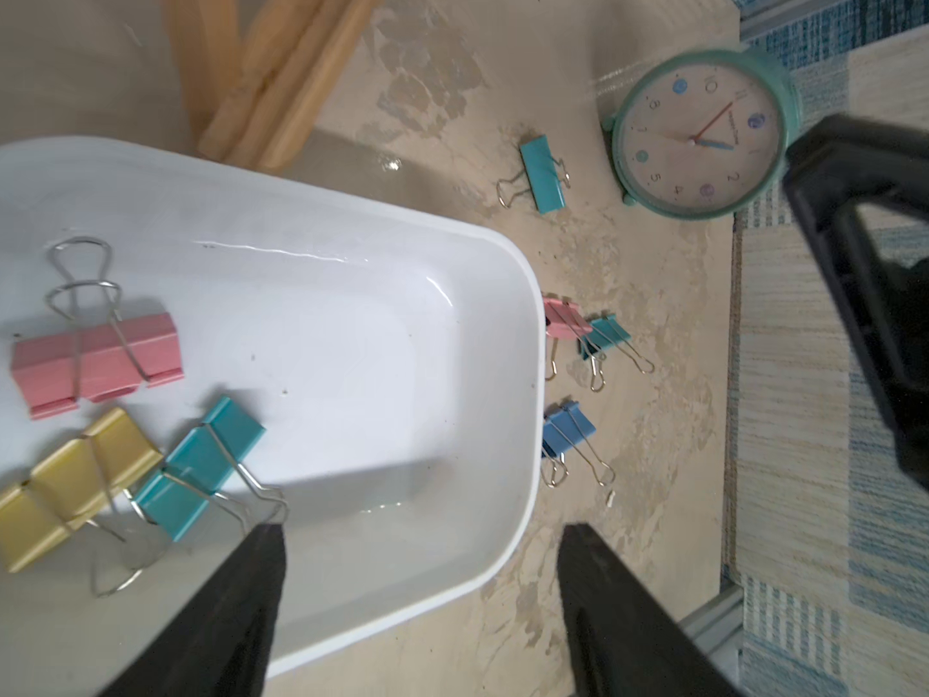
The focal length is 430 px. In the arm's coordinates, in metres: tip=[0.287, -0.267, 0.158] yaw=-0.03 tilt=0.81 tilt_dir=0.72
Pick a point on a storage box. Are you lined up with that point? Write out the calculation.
Storage box: pixel (337, 297)
Going straight down, the gripper lands at: (258, 432)
Offset right in the image ≈ 0.043 m
Offset up in the image ≈ 0.058 m
Image right, in the arm's axes = (cos(yaw), sin(yaw)) = (cos(-0.03), sin(-0.03)) = (1.000, -0.030)
Image up, in the arm's axes = (-sin(yaw), cos(yaw)) = (0.030, 1.000)
Move = offset right × image right + offset up × image up = 0.043 × (1.000, -0.030) + 0.058 × (0.030, 1.000) = (0.045, 0.057) m
New position = tip + move = (0.287, -0.267) + (0.045, 0.057) = (0.332, -0.210) m
Length of the move = √(0.045² + 0.057²) = 0.073 m
Lined up (within 0.02 m)? 0.073 ≥ 0.02, so no
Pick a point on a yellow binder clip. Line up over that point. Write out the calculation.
Yellow binder clip: pixel (65, 490)
Going straight down, the gripper lands at: (258, 432)
Offset right in the image ≈ -0.066 m
Offset up in the image ≈ -0.010 m
Image right, in the arm's axes = (cos(yaw), sin(yaw)) = (cos(-0.03), sin(-0.03)) = (1.000, -0.030)
Image up, in the arm's axes = (-sin(yaw), cos(yaw)) = (0.030, 1.000)
Move = offset right × image right + offset up × image up = -0.066 × (1.000, -0.030) + (-0.010) × (0.030, 1.000) = (-0.066, -0.008) m
New position = tip + move = (0.287, -0.267) + (-0.066, -0.008) = (0.221, -0.275) m
Length of the move = √((-0.066)² + (-0.008)²) = 0.066 m
Lined up before moving (within 0.02 m)? 0.066 ≥ 0.02, so no
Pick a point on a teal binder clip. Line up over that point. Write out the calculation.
Teal binder clip: pixel (200, 466)
Going straight down, the gripper lands at: (258, 432)
Offset right in the image ≈ -0.022 m
Offset up in the image ≈ -0.011 m
Image right, in the arm's axes = (cos(yaw), sin(yaw)) = (cos(-0.03), sin(-0.03)) = (1.000, -0.030)
Image up, in the arm's axes = (-sin(yaw), cos(yaw)) = (0.030, 1.000)
Move = offset right × image right + offset up × image up = -0.022 × (1.000, -0.030) + (-0.011) × (0.030, 1.000) = (-0.022, -0.010) m
New position = tip + move = (0.287, -0.267) + (-0.022, -0.010) = (0.265, -0.277) m
Length of the move = √((-0.022)² + (-0.010)²) = 0.024 m
Lined up before moving (within 0.02 m)? 0.024 ≥ 0.02, so no
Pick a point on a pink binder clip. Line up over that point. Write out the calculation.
Pink binder clip: pixel (96, 357)
Going straight down, the gripper lands at: (258, 432)
Offset right in the image ≈ -0.058 m
Offset up in the image ≈ 0.034 m
Image right, in the arm's axes = (cos(yaw), sin(yaw)) = (cos(-0.03), sin(-0.03)) = (1.000, -0.030)
Image up, in the arm's axes = (-sin(yaw), cos(yaw)) = (0.030, 1.000)
Move = offset right × image right + offset up × image up = -0.058 × (1.000, -0.030) + 0.034 × (0.030, 1.000) = (-0.057, 0.036) m
New position = tip + move = (0.287, -0.267) + (-0.057, 0.036) = (0.230, -0.231) m
Length of the move = √((-0.057)² + 0.036²) = 0.067 m
Lined up before moving (within 0.02 m)? 0.067 ≥ 0.02, so no
